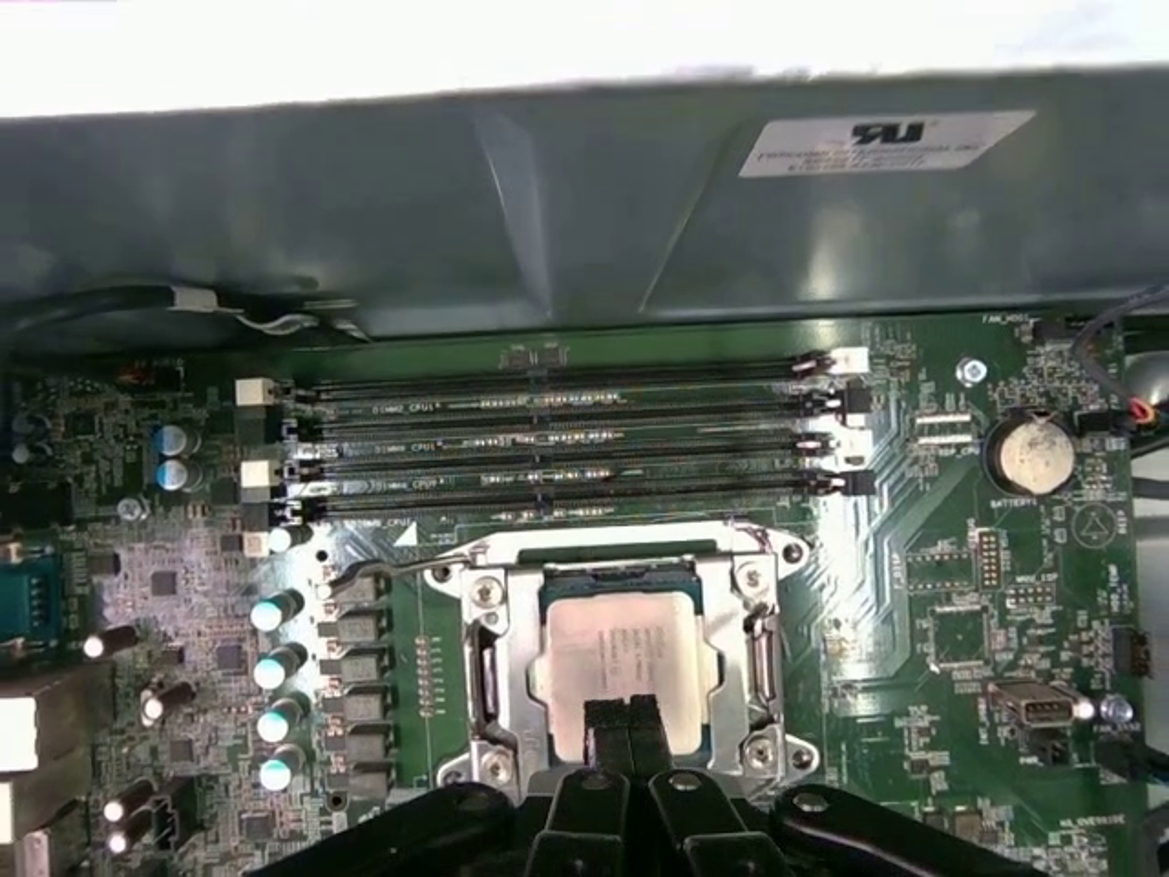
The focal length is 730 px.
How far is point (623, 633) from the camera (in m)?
0.186
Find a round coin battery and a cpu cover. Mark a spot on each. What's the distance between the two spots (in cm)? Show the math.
Round coin battery: pixel (1029, 454), depth: about 19.1 cm
Cpu cover: pixel (753, 629), depth: about 19.0 cm
Gap in the image plane: about 8.7 cm
Depth gap = 19.1 - 19.0 = 0.1 cm
Total distance = sqrt(gap in the image plane^2 + depth gap^2) = sqrt(8.7^2 + 0.1^2) = 8.7 cm
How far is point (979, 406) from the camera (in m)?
0.197
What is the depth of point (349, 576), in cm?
18.8
